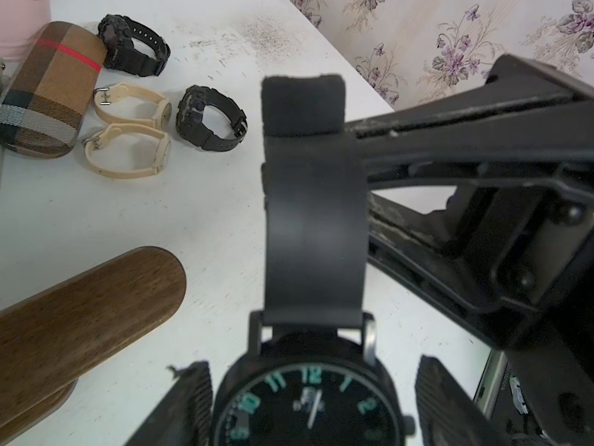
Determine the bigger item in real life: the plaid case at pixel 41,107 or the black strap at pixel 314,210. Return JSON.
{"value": "plaid case"}

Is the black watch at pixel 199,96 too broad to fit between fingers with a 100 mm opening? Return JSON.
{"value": false}

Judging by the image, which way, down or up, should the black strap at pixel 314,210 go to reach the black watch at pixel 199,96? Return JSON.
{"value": "up"}

